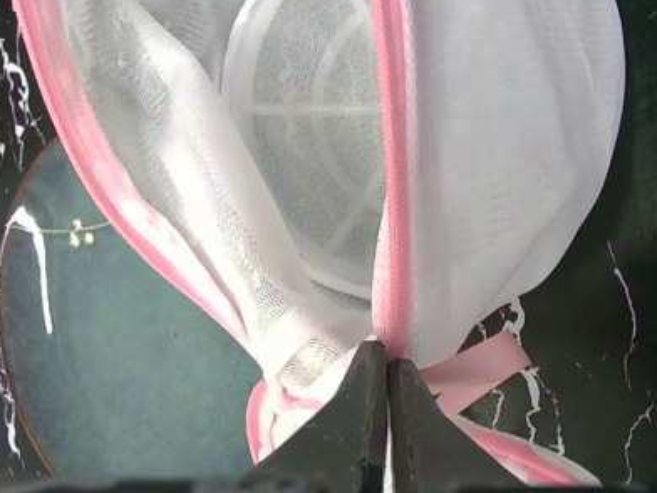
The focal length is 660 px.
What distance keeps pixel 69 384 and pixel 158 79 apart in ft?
0.80

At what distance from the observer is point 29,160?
1.371 ft

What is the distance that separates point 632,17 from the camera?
22.3 cm

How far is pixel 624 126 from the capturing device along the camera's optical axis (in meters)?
0.23

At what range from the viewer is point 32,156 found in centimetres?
41.6

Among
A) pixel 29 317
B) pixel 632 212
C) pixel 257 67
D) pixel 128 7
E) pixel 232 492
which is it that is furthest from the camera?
pixel 29 317

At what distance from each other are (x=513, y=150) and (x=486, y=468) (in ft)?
0.35

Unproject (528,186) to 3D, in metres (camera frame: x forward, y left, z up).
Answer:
(0.178, -0.055, 0.016)

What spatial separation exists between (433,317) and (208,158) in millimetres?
78

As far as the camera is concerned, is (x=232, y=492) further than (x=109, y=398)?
No

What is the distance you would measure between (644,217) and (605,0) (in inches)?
2.97

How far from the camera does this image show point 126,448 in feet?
1.17

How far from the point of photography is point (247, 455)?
12.00 inches

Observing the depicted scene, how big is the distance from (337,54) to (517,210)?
11.5 cm

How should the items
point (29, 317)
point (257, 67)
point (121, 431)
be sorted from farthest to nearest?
point (29, 317) → point (121, 431) → point (257, 67)

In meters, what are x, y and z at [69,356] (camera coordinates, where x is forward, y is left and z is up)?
(0.382, 0.145, -0.062)

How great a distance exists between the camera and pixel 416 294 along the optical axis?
0.14m

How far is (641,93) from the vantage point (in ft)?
0.73

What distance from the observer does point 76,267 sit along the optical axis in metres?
0.38

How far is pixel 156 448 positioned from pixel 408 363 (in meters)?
0.25

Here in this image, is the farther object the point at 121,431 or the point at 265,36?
the point at 121,431

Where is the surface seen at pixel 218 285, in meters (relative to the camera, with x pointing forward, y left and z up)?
(0.183, 0.030, -0.011)
